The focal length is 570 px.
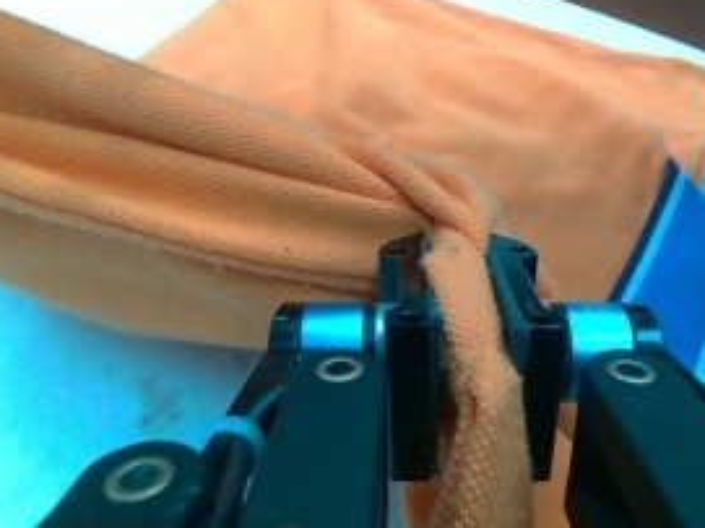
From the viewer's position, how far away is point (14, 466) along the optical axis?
0.182 meters

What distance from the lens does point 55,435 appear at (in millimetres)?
188

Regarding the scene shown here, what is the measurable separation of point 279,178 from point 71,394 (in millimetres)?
128

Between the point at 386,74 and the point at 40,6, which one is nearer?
the point at 386,74

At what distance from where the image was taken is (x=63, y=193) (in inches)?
4.58

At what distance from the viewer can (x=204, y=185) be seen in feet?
0.391

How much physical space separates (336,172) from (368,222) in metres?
0.012

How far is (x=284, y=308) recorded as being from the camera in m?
0.091

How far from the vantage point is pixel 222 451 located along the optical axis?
0.067 metres

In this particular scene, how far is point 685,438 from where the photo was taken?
58 millimetres

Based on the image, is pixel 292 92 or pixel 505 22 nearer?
pixel 292 92

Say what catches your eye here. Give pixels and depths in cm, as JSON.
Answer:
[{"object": "twisted orange cloth", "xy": [459, 357], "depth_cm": 8.5}]

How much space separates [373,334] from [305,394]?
1.9 cm

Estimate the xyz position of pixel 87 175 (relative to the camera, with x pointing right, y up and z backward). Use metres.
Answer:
(-0.054, 0.018, -0.121)

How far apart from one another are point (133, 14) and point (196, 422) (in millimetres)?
290

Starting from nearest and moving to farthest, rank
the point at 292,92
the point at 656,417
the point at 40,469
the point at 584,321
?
the point at 656,417, the point at 584,321, the point at 40,469, the point at 292,92

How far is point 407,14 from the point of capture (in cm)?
34.3

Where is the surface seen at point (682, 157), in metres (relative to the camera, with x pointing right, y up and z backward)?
(0.158, 0.051, -0.258)
